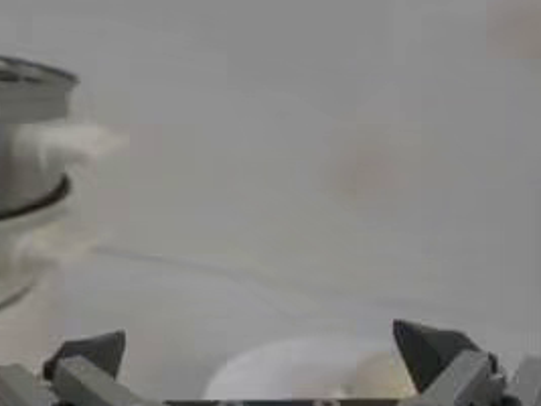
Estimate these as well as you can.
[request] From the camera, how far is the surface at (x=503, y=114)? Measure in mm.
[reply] Approximately 716mm.
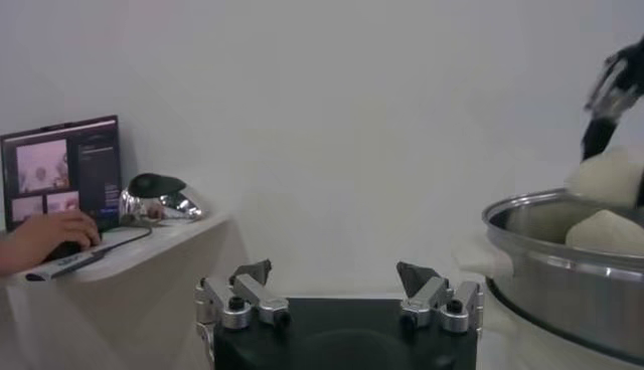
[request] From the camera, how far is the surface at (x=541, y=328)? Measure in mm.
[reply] Approximately 263mm.
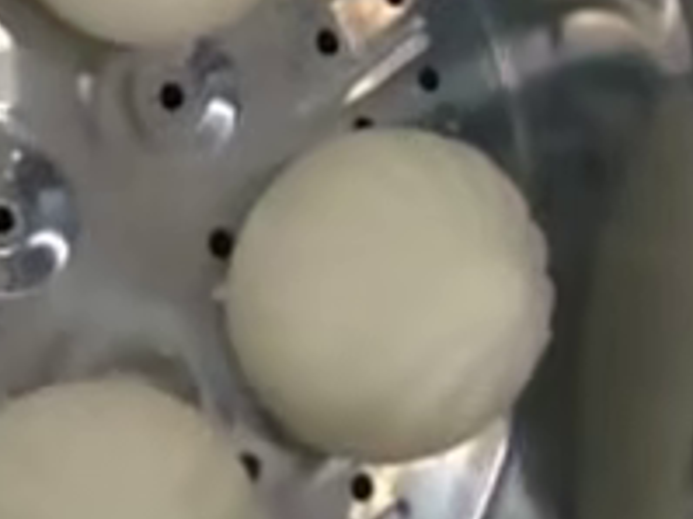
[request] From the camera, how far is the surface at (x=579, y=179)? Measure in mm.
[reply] Approximately 280mm.
